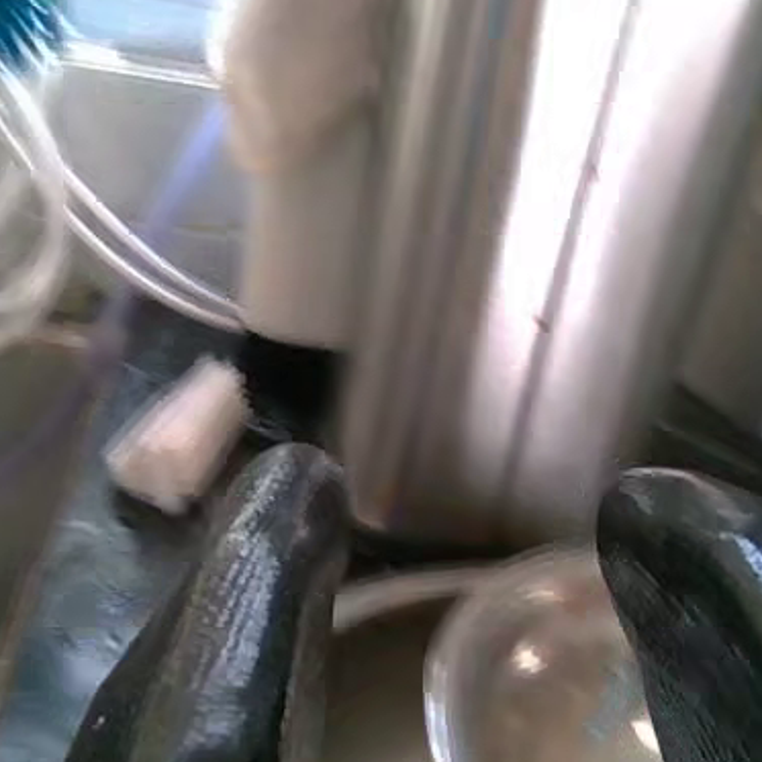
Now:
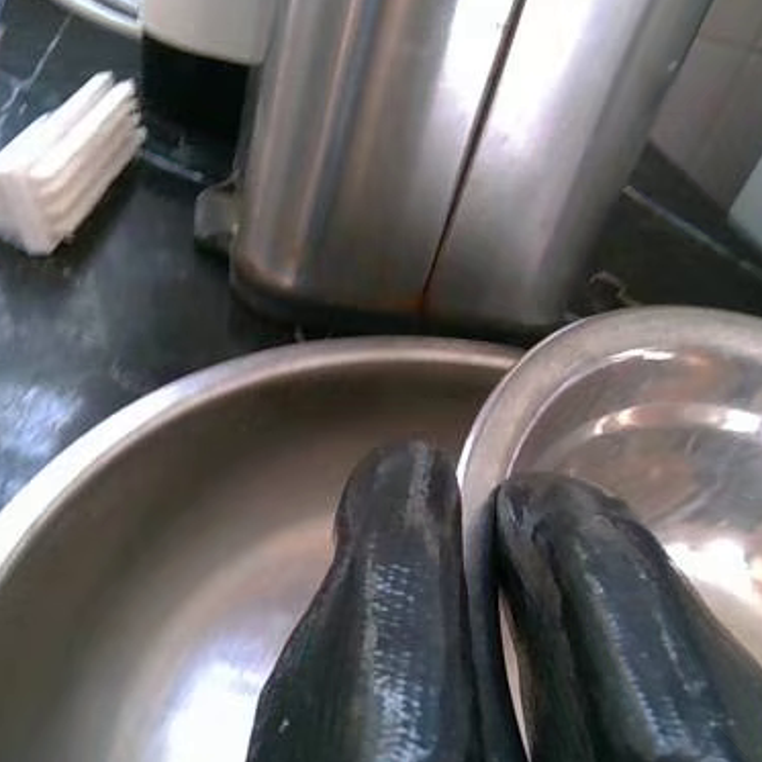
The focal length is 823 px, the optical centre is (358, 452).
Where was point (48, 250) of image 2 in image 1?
[179, 508]
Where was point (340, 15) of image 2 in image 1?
[412, 319]
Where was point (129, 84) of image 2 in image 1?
[234, 370]
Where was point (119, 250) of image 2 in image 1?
hidden
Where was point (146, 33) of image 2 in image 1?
[251, 332]
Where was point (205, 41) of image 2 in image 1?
[298, 336]
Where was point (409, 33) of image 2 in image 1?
[467, 330]
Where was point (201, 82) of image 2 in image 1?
[290, 363]
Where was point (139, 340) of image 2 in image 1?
hidden
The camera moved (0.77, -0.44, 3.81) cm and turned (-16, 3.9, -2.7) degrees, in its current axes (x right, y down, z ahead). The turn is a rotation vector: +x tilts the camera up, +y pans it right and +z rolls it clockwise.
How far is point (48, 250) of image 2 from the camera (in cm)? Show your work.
In image 1: (179, 508)
Lens distortion: small
With the camera's turn undone = (179, 508) rotated by (16, -3.9, 2.7) degrees = (117, 264)
Parallax in x = 117 - 48 = 69 px
Pixels from centre = 117 - 358 = -241 px
Depth = (focal length · move right - pixels from centre · move ahead) / parallax = (823 · 0.77 - (-241) · 3.81) / 69 = (633.71 - (-918.21)) / 69 = 1551.92 / 69 = 22.5 cm
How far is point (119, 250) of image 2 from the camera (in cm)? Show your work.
In image 1: hidden, so can't triangulate
Depth by eye ≈ 24.5 cm
